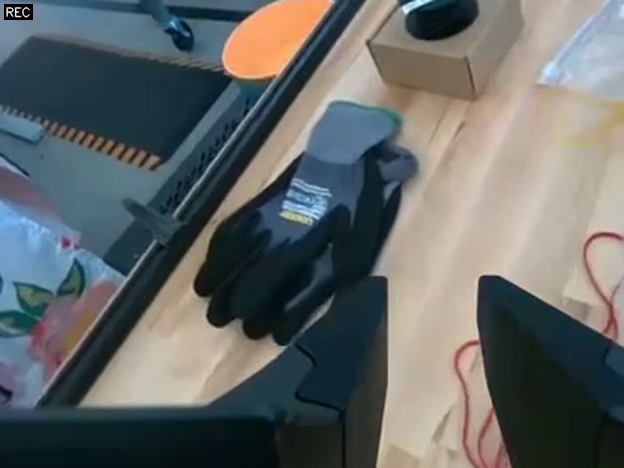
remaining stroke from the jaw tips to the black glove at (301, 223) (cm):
32.1
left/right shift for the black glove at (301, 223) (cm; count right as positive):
-8.3
